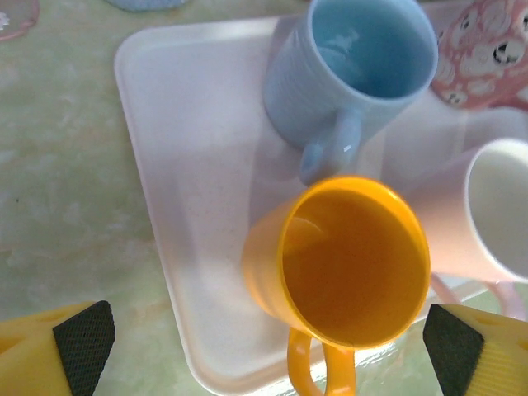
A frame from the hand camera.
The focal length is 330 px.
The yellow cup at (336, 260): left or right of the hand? I'd say right.
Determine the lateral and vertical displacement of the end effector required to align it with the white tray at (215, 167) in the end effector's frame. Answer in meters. The alignment correction needed for the white tray at (215, 167) in the gripper's own frame is 0.041 meters left and 0.027 meters down.
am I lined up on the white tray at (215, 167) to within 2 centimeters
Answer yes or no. no
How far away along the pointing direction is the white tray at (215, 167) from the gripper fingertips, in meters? Roughly 0.156 meters.
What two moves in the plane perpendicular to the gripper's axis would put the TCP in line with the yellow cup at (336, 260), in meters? Move the gripper 0.048 meters right and 0.078 meters down.
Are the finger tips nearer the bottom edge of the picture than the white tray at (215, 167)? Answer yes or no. Yes.
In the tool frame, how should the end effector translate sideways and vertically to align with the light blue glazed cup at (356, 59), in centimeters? You'd move 7.3 centimeters right and 4.1 centimeters up.
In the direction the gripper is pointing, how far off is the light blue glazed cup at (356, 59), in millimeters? 228 millimeters from the fingertips.
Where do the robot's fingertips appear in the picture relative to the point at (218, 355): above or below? In the picture, the robot's fingertips are above the point at (218, 355).
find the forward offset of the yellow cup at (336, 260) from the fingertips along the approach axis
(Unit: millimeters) 111 millimeters more.
